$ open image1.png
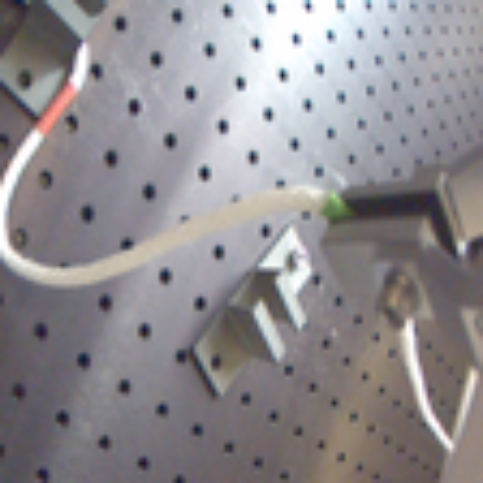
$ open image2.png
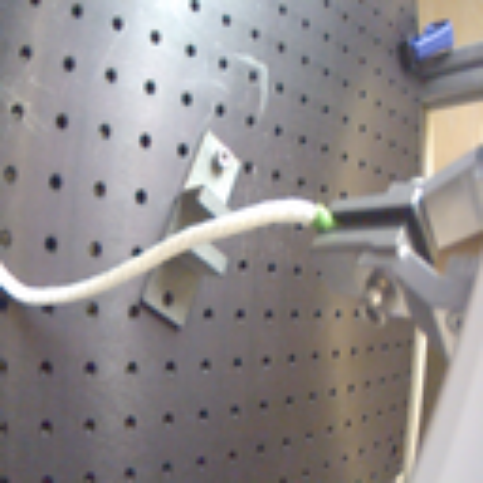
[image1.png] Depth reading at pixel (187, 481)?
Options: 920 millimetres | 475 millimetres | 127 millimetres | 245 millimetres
245 millimetres
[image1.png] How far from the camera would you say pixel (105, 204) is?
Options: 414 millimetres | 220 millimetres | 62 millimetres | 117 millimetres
220 millimetres
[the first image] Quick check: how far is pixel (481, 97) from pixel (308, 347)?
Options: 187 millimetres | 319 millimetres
319 millimetres
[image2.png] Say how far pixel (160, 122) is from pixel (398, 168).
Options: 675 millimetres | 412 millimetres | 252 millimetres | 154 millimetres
252 millimetres
